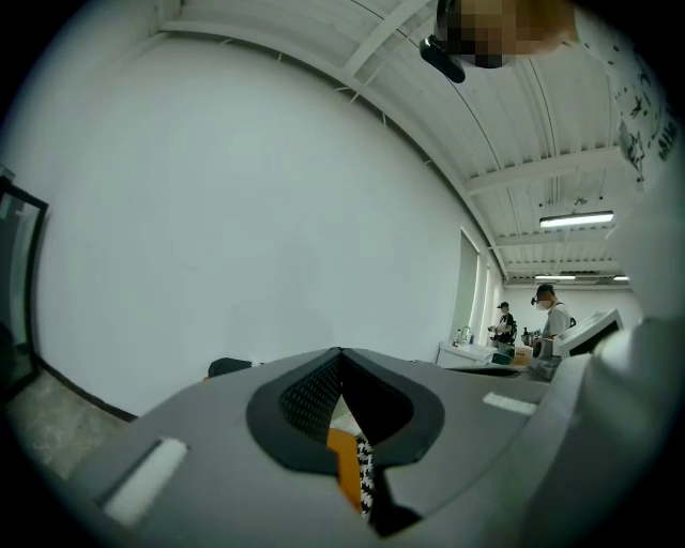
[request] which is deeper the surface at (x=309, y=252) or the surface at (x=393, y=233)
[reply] surface at (x=393, y=233)
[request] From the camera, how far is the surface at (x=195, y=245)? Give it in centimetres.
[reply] 54.9
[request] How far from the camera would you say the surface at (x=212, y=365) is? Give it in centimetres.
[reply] 54.3
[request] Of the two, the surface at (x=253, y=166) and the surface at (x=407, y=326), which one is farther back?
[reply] surface at (x=407, y=326)
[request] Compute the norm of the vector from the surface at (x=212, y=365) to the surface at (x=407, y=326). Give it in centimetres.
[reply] 131.2
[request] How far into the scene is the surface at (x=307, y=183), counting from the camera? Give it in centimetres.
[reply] 83.3
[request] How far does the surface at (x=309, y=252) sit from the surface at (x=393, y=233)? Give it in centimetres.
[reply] 67.8
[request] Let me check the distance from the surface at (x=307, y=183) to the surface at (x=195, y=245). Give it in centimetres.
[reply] 64.8
